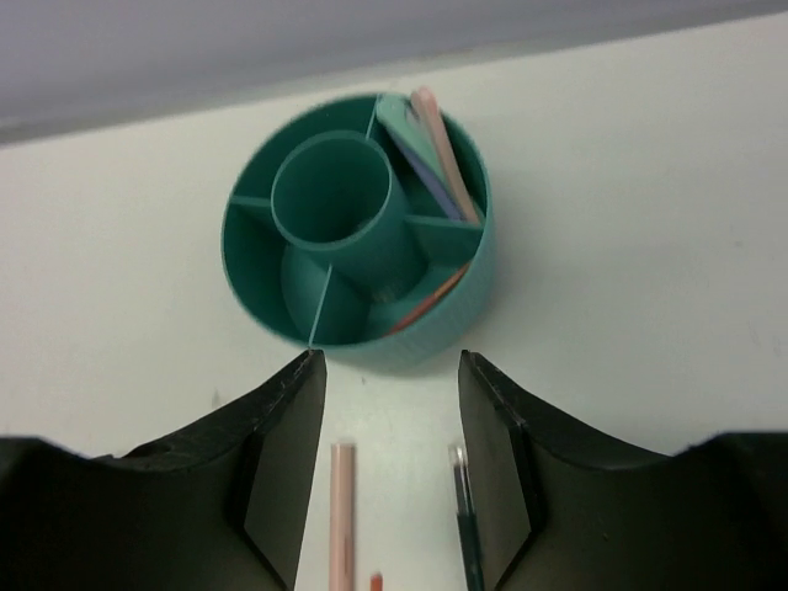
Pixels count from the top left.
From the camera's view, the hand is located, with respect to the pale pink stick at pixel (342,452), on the right.
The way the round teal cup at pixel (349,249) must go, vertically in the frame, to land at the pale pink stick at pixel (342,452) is down.
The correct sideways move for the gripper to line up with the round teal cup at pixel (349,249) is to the left.
